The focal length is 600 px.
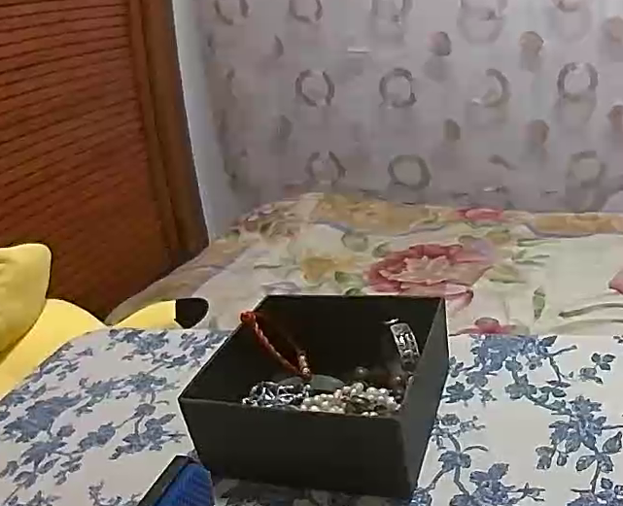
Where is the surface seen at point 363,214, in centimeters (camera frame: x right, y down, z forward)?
(13.5, -10.1, 155.7)

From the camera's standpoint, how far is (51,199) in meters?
1.134

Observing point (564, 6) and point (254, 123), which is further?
point (254, 123)

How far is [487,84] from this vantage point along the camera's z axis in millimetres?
2022

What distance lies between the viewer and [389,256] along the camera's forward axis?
135.5 cm

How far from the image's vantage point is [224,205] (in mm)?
2580

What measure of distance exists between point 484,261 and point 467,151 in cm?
99.7

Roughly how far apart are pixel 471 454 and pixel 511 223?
1170mm

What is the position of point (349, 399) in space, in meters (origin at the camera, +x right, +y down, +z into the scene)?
(0.021, 0.084, 0.339)

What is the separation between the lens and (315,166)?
2.376 m

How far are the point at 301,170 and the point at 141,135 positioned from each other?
1067mm

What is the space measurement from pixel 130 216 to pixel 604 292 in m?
1.051

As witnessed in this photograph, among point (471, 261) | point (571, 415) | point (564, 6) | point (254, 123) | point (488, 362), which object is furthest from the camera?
point (254, 123)

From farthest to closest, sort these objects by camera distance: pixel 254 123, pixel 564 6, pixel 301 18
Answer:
pixel 254 123 > pixel 301 18 > pixel 564 6

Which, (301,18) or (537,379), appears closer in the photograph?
(537,379)

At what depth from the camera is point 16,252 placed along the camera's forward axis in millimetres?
729

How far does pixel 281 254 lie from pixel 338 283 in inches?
7.74

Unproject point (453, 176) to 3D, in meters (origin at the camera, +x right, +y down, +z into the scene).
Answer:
(0.524, -0.291, 2.190)

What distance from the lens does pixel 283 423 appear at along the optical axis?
11.72 inches

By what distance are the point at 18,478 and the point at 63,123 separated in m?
0.952

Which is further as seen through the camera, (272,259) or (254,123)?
(254,123)

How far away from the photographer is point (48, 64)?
3.613 feet

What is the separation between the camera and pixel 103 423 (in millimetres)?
413
